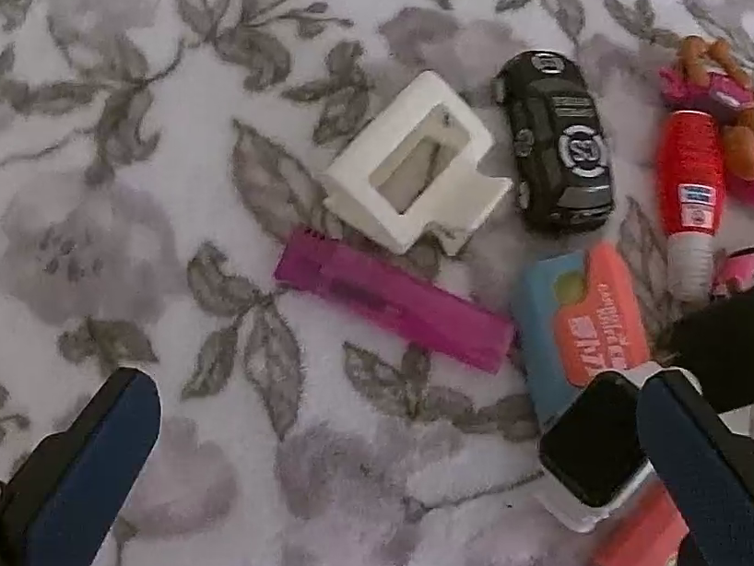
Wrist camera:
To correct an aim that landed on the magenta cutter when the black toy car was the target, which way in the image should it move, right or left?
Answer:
right
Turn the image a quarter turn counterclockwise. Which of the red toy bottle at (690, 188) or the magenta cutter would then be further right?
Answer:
the magenta cutter
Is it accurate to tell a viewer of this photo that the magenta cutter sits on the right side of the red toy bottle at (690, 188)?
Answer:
no
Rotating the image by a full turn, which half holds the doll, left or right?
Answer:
right
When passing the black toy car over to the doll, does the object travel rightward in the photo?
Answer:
yes
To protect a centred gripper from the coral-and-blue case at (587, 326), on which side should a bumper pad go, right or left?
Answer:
right
